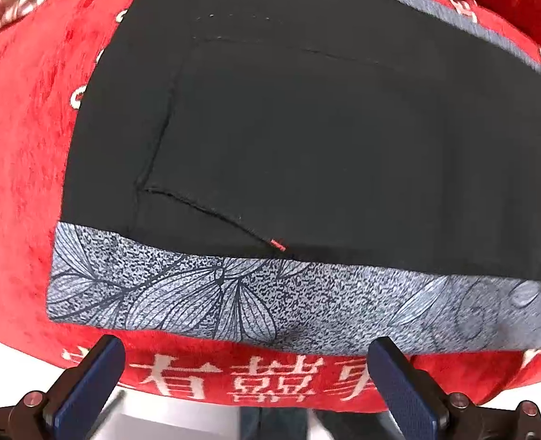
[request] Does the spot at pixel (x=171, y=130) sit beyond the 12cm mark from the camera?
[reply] yes
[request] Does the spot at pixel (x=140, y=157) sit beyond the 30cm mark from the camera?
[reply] no
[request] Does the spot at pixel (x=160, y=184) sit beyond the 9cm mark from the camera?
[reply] yes
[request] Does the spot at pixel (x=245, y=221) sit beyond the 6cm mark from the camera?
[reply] yes
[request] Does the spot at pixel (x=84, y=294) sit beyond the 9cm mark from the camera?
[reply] yes
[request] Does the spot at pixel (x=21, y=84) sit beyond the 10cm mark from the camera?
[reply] yes
